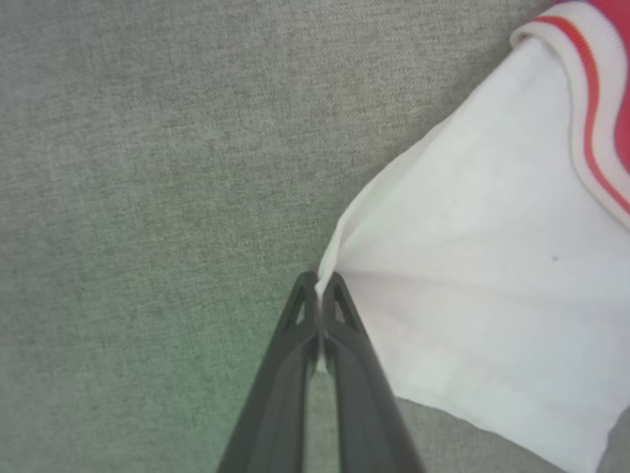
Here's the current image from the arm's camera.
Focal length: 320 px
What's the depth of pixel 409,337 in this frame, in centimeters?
10.7 cm
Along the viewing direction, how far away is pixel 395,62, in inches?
4.3 in
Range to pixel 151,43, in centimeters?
11.0 cm
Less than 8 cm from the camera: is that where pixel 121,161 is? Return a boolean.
False
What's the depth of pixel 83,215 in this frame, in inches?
4.4 in
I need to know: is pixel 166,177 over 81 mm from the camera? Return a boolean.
True
